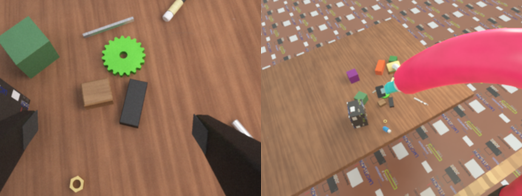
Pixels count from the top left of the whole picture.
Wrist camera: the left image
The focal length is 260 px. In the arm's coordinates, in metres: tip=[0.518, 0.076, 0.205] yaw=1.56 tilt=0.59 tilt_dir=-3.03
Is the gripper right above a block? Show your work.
Block: at (133, 103)
Spot straight below the gripper: (125, 148)
Offset right in the picture ~ 0.009 m
Offset up in the picture ~ 0.044 m
Picture right, in the arm's axes = (cos(yaw), sin(yaw)) = (cos(1.56), sin(1.56)) = (0.011, 1.000)
Picture up, in the arm's axes = (-sin(yaw), cos(yaw)) = (-1.000, 0.011)
Move = offset right * picture right + offset up * picture up = 0.009 * (0.011, 1.000) + 0.044 * (-1.000, 0.011) = (-0.044, 0.009) m
Target = tip + move = (0.518, 0.076) + (-0.044, 0.009) = (0.474, 0.085) m
Distance to move = sqrt((-0.044)**2 + 0.009**2) = 0.045 m
Lined up (within 0.02 m)? 0.045 >= 0.02, so no
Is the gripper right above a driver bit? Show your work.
Driver bit: at (108, 27)
Spot straight below the gripper: (125, 148)
Offset right in the picture ~ -0.023 m
Offset up in the picture ~ 0.140 m
Picture right, in the arm's axes = (cos(yaw), sin(yaw)) = (cos(1.56), sin(1.56)) = (0.011, 1.000)
Picture up, in the arm's axes = (-sin(yaw), cos(yaw)) = (-1.000, 0.011)
Move = offset right * picture right + offset up * picture up = -0.023 * (0.011, 1.000) + 0.140 * (-1.000, 0.011) = (-0.140, -0.021) m
Target = tip + move = (0.518, 0.076) + (-0.140, -0.021) = (0.378, 0.055) m
Distance to move = sqrt((-0.140)**2 + (-0.021)**2) = 0.142 m
Lined up (within 0.02 m)? 0.142 >= 0.02, so no
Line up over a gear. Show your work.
Gear: at (126, 63)
Spot straight below the gripper: (125, 148)
Offset right in the picture ~ 0.001 m
Offset up in the picture ~ 0.092 m
Picture right, in the arm's axes = (cos(yaw), sin(yaw)) = (cos(1.56), sin(1.56)) = (0.011, 1.000)
Picture up, in the arm's axes = (-sin(yaw), cos(yaw)) = (-1.000, 0.011)
Move = offset right * picture right + offset up * picture up = 0.001 * (0.011, 1.000) + 0.092 * (-1.000, 0.011) = (-0.092, 0.002) m
Target = tip + move = (0.518, 0.076) + (-0.092, 0.002) = (0.426, 0.078) m
Distance to move = sqrt((-0.092)**2 + 0.002**2) = 0.092 m
Lined up before moving (within 0.02 m)? 0.092 >= 0.02, so no
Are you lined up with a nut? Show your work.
Nut: at (72, 183)
Spot straight below the gripper: (125, 148)
Offset right in the picture ~ -0.051 m
Offset up in the picture ~ -0.035 m
Picture right, in the arm's axes = (cos(yaw), sin(yaw)) = (cos(1.56), sin(1.56)) = (0.011, 1.000)
Picture up, in the arm's axes = (-sin(yaw), cos(yaw)) = (-1.000, 0.011)
Move = offset right * picture right + offset up * picture up = -0.051 * (0.011, 1.000) + (-0.035) * (-1.000, 0.011) = (0.034, -0.051) m
Target = tip + move = (0.518, 0.076) + (0.034, -0.051) = (0.552, 0.025) m
Distance to move = sqrt(0.034**2 + (-0.051)**2) = 0.061 m
Lined up (within 0.02 m)? 0.061 >= 0.02, so no
